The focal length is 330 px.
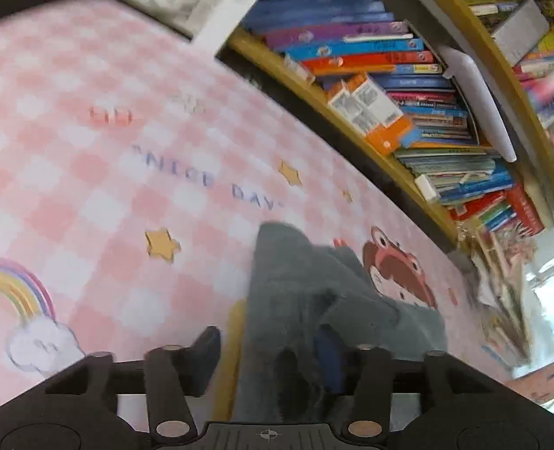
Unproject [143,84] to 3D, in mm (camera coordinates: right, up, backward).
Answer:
(-136, 147, -296)

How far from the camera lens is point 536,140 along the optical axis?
491 millimetres

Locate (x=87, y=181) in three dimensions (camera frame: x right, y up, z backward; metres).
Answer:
(-0.130, 0.033, -0.197)

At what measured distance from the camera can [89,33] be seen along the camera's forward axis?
0.941ft

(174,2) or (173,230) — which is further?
(174,2)

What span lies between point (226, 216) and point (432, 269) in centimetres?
42.9

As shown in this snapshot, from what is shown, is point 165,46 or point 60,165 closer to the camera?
point 60,165

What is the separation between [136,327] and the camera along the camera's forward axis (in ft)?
0.550

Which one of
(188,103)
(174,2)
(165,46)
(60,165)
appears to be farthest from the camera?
(174,2)

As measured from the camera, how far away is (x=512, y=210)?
722 mm

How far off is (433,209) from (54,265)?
631mm

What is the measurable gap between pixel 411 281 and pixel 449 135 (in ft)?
1.062

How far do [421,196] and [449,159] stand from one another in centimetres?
10.8

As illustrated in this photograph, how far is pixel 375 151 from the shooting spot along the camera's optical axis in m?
0.538

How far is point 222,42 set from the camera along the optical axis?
417 mm

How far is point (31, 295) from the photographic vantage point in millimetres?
135

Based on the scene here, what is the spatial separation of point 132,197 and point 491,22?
1.991ft

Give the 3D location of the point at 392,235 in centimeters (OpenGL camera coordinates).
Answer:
(18.0, -1.4, -48.7)

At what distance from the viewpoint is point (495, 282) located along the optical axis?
563 millimetres

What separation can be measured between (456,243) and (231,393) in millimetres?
639

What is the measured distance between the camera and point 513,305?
53.7cm

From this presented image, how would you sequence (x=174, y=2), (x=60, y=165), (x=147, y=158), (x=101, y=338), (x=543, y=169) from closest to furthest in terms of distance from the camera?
(x=101, y=338) < (x=60, y=165) < (x=147, y=158) < (x=174, y=2) < (x=543, y=169)

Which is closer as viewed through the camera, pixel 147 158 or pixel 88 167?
pixel 88 167
